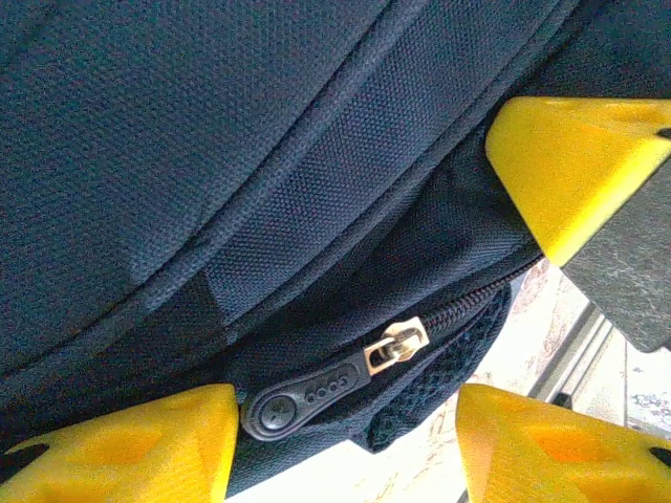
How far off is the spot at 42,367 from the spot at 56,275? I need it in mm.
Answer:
18
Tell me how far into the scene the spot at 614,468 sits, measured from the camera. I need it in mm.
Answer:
58
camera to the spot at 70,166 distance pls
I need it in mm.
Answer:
62
